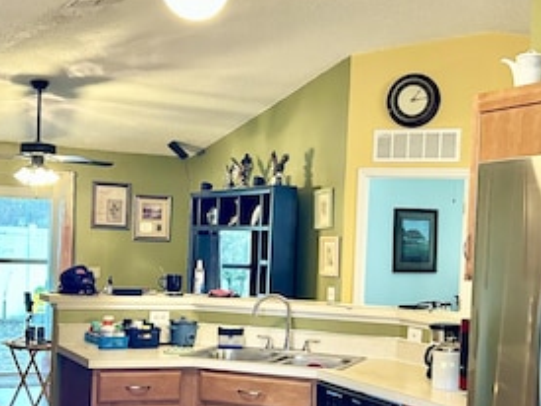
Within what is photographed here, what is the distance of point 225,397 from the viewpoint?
3.92 metres

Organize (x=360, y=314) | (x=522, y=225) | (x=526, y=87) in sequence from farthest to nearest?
1. (x=360, y=314)
2. (x=526, y=87)
3. (x=522, y=225)

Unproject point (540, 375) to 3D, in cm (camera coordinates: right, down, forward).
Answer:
(77, 49, 246)

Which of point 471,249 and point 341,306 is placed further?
point 341,306

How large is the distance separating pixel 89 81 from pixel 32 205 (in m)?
2.51

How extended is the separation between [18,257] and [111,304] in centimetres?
459

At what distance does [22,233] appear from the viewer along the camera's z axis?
28.6 feet

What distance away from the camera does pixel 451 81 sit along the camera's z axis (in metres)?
6.11

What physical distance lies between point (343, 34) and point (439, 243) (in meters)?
1.91

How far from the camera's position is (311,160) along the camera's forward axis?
22.6 ft

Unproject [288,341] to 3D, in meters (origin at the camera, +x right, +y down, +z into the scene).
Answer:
(0.09, 0.71, 4.38)

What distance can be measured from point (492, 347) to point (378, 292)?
3776 millimetres

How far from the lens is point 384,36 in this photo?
19.5 feet

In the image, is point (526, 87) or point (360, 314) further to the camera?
point (360, 314)

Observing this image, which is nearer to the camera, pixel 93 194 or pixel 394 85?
pixel 394 85

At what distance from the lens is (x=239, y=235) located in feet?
23.7

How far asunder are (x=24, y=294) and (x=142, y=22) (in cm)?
418

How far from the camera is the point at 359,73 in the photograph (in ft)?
20.9

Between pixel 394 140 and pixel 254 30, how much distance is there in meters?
1.35

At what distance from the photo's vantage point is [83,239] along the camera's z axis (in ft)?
28.8

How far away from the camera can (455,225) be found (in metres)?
6.89

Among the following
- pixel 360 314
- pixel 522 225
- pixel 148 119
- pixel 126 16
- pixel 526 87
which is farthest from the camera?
pixel 148 119

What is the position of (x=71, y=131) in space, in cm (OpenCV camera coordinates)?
(-192, -68, 835)
